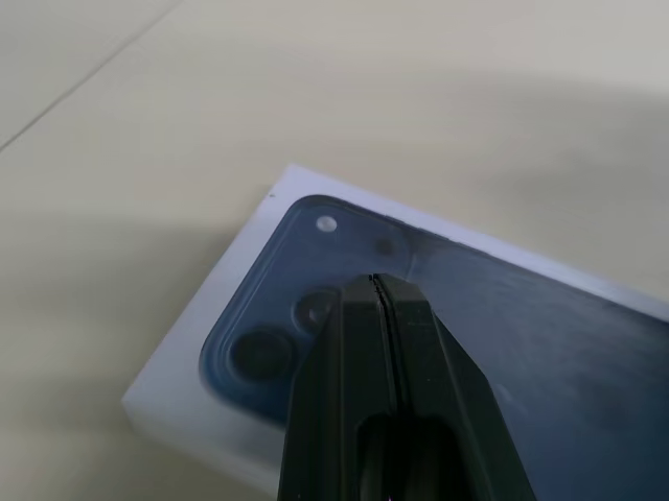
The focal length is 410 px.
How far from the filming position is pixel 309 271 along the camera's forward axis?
0.11 m

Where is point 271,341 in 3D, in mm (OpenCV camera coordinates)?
(-15, 21, 99)

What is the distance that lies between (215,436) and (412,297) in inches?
2.01

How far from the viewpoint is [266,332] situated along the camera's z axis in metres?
0.10

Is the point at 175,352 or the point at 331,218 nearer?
the point at 175,352

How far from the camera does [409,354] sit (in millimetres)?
63

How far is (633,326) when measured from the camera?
4.84 inches

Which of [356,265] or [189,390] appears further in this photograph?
[356,265]

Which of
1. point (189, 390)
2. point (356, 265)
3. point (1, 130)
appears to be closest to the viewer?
point (189, 390)

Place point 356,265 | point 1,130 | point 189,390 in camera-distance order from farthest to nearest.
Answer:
1. point 1,130
2. point 356,265
3. point 189,390

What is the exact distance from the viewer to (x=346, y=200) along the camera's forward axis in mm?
132

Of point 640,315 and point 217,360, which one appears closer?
point 217,360

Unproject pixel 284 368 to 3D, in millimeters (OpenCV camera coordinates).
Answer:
(-11, 26, 93)

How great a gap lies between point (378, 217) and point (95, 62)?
0.543ft

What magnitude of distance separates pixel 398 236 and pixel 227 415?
70 millimetres

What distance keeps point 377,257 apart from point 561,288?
6.0 cm

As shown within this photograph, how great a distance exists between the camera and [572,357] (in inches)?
4.52

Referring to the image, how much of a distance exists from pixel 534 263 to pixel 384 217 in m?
0.05

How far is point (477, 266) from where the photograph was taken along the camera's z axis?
0.13m

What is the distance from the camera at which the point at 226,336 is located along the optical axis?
98 mm

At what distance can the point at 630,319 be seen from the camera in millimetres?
124

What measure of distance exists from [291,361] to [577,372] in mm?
79

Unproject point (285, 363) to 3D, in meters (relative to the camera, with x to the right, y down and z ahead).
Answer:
(-0.011, 0.025, 0.094)
